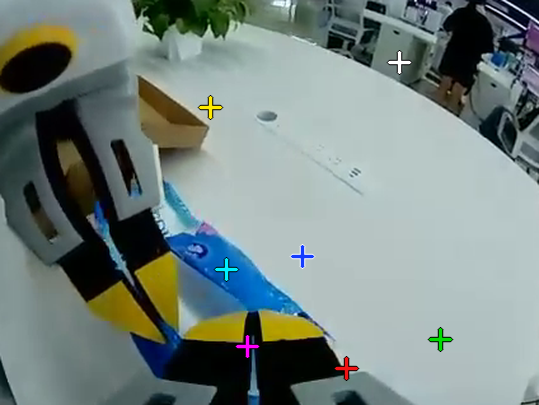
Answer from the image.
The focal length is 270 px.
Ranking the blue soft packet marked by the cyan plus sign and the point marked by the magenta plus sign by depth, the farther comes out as the blue soft packet marked by the cyan plus sign.
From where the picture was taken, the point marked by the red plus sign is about 0.233 metres away.
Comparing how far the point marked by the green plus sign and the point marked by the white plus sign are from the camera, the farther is the point marked by the white plus sign.
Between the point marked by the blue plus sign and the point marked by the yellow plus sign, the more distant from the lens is the point marked by the yellow plus sign.
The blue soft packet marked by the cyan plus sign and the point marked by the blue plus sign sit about 0.183 metres from each other.
